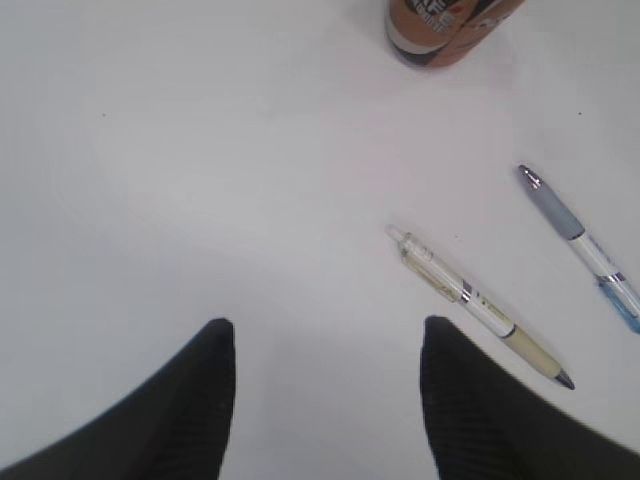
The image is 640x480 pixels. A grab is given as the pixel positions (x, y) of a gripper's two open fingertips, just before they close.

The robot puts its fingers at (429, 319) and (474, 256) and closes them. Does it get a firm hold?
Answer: Yes

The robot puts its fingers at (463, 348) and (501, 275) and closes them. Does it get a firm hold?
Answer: Yes

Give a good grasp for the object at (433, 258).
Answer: [[470, 338], [503, 292]]

